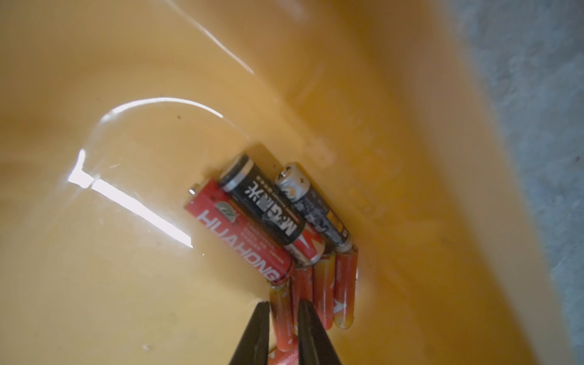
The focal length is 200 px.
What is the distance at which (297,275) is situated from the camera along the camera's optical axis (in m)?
0.087

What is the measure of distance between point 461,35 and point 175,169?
0.380ft

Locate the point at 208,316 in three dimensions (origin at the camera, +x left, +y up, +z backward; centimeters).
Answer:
(3.7, -5.6, -10.0)

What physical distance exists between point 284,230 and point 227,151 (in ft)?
0.114

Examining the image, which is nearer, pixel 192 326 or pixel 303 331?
pixel 303 331

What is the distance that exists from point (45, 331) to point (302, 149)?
0.439 ft

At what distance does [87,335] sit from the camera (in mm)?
93

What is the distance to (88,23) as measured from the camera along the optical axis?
0.191ft

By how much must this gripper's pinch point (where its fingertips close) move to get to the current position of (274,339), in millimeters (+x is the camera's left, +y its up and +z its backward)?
(5, -14, -1)

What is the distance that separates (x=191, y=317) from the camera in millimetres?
99

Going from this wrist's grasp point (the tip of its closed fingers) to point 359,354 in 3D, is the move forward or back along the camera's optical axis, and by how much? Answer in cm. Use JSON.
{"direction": "forward", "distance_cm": 2.9}

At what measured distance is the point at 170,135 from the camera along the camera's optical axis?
0.071 metres

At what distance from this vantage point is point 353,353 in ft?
0.406

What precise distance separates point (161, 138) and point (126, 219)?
33 mm

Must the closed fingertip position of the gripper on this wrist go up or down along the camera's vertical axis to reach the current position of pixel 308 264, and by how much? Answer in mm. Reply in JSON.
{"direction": "up", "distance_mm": 23}

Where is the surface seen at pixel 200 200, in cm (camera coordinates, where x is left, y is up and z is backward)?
(2.8, -0.3, -7.0)

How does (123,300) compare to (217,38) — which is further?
(123,300)

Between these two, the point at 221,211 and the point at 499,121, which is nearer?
the point at 221,211

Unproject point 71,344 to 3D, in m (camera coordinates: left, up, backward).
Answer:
(0.097, -0.065, -0.093)

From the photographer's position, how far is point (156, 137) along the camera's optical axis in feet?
0.231

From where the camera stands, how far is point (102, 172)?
0.071 metres

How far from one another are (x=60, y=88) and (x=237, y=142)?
0.053 metres

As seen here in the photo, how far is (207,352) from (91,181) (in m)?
0.095

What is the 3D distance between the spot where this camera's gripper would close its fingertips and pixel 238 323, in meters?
0.028

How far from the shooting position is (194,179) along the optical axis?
3.04 inches
